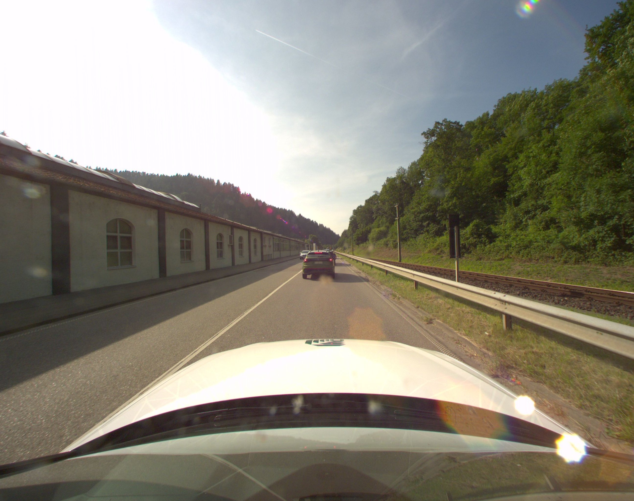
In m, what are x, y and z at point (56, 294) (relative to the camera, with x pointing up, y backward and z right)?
(-1.52, -8.02, -8.96)

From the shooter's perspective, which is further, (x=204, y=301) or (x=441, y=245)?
(x=441, y=245)

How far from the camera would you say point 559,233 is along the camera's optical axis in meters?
18.6

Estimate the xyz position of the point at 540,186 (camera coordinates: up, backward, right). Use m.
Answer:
(6.99, -26.81, 24.76)

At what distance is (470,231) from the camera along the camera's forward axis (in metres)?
25.3

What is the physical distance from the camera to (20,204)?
7.21 metres

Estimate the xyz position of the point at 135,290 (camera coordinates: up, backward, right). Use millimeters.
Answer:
(-1558, -9015, -7060)

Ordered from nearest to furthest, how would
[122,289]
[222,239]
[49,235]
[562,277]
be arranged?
[49,235], [122,289], [562,277], [222,239]

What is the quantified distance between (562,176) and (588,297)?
15.2m

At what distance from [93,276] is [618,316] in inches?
634

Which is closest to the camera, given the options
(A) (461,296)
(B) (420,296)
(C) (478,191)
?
(A) (461,296)

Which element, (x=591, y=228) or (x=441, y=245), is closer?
(x=591, y=228)

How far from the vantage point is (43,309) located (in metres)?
6.19

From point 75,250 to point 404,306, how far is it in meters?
11.7

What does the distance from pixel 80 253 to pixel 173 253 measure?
5351mm

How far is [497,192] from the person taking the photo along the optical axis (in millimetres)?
37735

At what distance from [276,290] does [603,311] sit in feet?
30.2

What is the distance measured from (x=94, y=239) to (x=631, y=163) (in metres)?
25.5

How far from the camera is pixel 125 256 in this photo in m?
11.1

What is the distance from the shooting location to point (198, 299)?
7.54 m

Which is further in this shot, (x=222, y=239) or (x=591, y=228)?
(x=222, y=239)

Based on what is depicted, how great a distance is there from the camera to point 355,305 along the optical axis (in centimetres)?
655

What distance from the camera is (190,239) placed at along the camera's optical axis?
53.4 ft
